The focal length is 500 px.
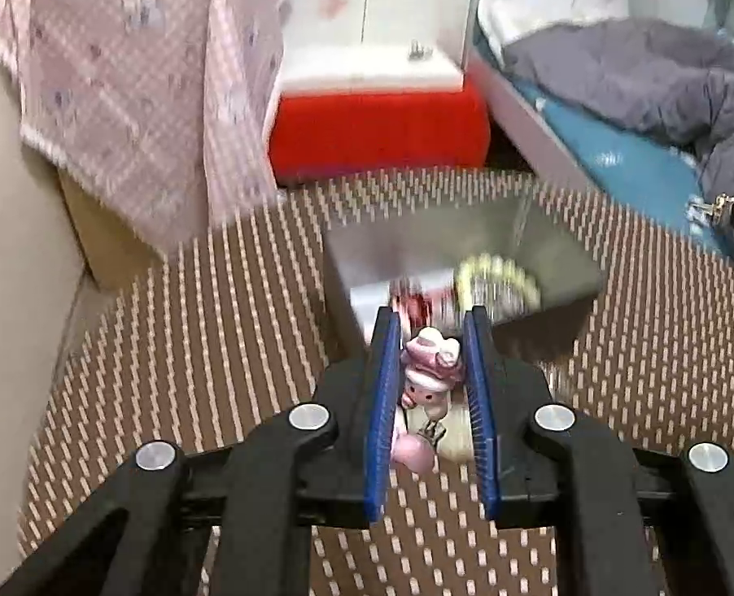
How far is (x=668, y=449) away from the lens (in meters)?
0.25

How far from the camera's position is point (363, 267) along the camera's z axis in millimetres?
319

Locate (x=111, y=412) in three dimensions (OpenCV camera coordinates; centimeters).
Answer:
(-15.1, 7.4, 26.7)

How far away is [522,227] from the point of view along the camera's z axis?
33.2cm

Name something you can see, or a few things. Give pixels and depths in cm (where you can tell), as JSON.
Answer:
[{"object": "bed", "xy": [657, 119], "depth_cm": 103.9}, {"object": "pink checked cloth", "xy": [135, 85], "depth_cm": 84.6}, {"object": "metal box", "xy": [558, 255], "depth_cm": 30.0}, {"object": "yellow-green bead bracelet", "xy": [499, 275]}, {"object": "red stool", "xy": [376, 134], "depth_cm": 144.4}, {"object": "round table", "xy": [713, 387], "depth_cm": 28.2}]

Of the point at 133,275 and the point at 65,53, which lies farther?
the point at 133,275

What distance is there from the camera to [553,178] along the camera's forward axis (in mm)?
1176

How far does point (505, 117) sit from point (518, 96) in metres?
0.11

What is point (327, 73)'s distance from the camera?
1.36m

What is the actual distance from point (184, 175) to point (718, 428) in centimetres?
99.8

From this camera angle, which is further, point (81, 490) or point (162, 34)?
point (162, 34)

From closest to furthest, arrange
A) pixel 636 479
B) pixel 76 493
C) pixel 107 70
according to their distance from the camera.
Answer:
1. pixel 636 479
2. pixel 76 493
3. pixel 107 70

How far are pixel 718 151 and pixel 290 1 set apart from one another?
4.400 feet

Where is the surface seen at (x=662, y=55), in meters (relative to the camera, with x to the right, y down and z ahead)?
(0.903, -0.716, 1.213)

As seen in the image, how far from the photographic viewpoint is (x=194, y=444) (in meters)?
0.26

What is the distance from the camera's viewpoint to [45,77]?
31.43 inches

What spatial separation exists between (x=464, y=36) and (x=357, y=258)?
158.8 cm

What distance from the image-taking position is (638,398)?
0.28 m
